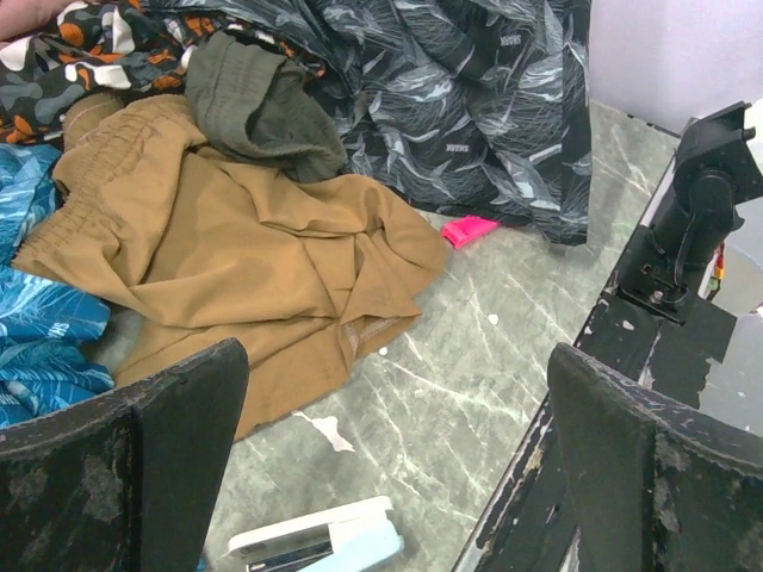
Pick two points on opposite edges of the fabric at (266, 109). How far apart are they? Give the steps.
True size: about 14.8 cm
Endpoints: (187, 80), (337, 136)
Size in the image = sqrt((337 - 187)^2 + (136 - 80)^2) = 160 px
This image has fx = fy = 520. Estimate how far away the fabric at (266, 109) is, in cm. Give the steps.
Depth = focal length * true size / size in the image = 520 * 14.8 / 160 = 48.1 cm
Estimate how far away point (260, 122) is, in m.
0.476
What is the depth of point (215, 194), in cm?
43.9
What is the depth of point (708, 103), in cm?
70.8
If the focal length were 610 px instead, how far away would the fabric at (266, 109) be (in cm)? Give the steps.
Depth = focal length * true size / size in the image = 610 * 14.8 / 160 = 56.4 cm
